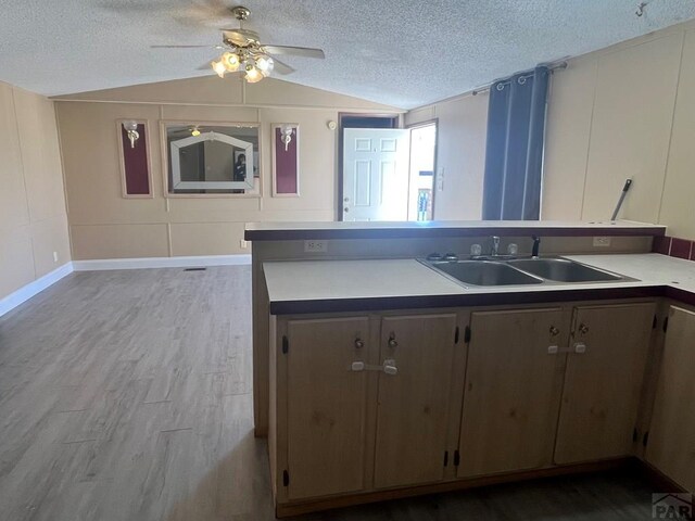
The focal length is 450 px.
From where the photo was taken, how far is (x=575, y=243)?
2650 mm

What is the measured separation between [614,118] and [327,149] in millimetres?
4115

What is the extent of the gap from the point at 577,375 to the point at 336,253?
1260 mm

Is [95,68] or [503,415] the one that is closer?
[503,415]

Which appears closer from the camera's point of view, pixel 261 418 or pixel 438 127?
pixel 261 418

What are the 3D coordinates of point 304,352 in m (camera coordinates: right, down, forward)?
(-0.16, 0.35, 1.69)

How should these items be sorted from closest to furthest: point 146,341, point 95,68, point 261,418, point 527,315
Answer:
point 527,315, point 261,418, point 146,341, point 95,68

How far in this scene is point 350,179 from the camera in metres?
6.47

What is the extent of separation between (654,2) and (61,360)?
4430 millimetres

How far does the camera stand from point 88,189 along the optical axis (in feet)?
19.8

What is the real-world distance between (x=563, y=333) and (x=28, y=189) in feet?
18.1

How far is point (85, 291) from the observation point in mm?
5203

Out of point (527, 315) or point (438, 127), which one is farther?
point (438, 127)

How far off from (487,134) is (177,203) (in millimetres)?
4211

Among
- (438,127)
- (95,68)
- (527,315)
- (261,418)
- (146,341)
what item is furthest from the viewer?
(438,127)

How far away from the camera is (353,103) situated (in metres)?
6.50

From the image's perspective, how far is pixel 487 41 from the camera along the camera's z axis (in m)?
3.38

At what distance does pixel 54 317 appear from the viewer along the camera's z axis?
430cm

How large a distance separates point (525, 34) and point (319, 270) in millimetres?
2351

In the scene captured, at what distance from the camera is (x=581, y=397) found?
2.03 m

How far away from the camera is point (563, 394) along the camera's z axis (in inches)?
79.0

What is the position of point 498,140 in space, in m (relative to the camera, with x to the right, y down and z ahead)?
(1.45, -1.15, 4.31)

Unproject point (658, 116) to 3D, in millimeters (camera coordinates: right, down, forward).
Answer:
(1934, -894, 2795)
